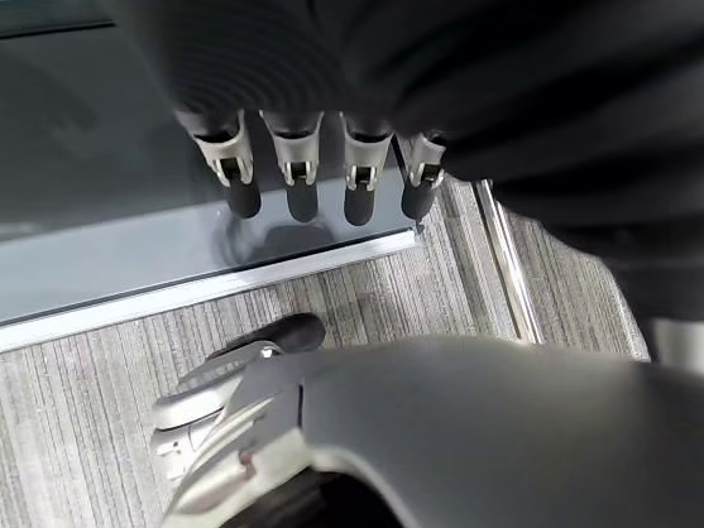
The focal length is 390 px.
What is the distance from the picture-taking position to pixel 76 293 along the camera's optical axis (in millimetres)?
411

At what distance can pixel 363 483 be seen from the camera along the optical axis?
0.241 feet

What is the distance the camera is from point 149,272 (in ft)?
1.412

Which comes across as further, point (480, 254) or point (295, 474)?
point (480, 254)

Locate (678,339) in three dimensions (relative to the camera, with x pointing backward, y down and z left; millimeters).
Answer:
(-80, 16, -67)

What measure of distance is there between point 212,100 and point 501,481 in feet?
0.310

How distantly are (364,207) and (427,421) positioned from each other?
0.122 m

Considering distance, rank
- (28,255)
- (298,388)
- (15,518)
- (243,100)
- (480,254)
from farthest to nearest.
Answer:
(480,254)
(15,518)
(28,255)
(298,388)
(243,100)

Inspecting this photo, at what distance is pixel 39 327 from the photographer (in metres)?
0.398

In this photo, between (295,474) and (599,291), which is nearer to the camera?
(295,474)

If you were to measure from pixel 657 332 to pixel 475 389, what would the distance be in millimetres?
40

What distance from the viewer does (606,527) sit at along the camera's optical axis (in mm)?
52

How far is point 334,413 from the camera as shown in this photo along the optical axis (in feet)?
0.294

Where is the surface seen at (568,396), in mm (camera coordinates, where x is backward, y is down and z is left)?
(-70, 24, -39)

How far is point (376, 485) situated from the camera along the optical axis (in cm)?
6.9

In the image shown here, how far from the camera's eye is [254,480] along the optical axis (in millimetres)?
92

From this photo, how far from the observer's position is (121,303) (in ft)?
1.370

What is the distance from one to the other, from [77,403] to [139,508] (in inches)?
6.52

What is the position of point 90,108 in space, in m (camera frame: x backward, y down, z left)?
(-0.445, -0.171, 0.288)

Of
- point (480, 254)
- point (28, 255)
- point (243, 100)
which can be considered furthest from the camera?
point (480, 254)

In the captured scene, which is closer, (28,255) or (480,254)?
(28,255)

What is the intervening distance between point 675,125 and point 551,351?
50mm

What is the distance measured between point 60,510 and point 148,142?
48.9 centimetres
